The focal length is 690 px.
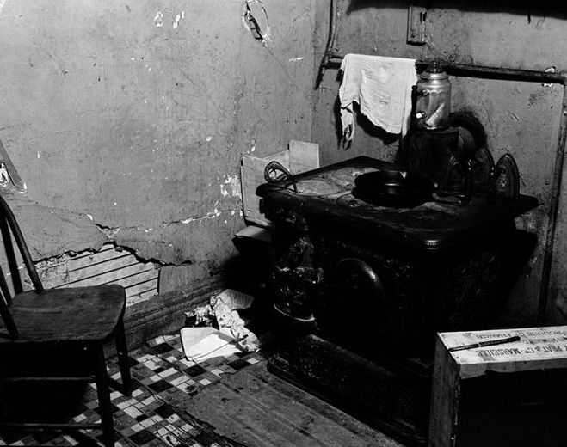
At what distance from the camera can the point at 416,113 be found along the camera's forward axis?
351 centimetres

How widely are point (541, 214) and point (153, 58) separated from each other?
2058 millimetres

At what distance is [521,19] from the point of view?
320 cm

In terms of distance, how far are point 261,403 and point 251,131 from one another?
160 cm

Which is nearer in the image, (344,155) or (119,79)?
(119,79)

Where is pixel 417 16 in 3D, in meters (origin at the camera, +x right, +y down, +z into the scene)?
(0.70, -1.08, 3.61)

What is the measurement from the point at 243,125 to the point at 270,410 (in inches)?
64.6

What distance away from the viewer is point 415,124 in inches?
137

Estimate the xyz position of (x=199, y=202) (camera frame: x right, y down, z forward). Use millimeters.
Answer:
(-478, -119, 3920)

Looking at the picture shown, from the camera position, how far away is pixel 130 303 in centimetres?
376

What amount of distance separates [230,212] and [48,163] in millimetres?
1209

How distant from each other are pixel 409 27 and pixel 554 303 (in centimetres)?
159

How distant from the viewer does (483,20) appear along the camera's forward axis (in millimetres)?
3350

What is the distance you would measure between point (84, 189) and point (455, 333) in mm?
1873

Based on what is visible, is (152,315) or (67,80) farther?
(152,315)

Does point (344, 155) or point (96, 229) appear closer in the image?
point (96, 229)

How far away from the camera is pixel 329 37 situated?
407cm

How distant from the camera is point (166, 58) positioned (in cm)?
353

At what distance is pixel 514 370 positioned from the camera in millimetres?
2576

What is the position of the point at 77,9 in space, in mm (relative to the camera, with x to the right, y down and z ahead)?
(-937, -974, 3139)

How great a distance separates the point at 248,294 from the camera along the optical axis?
4.14 meters
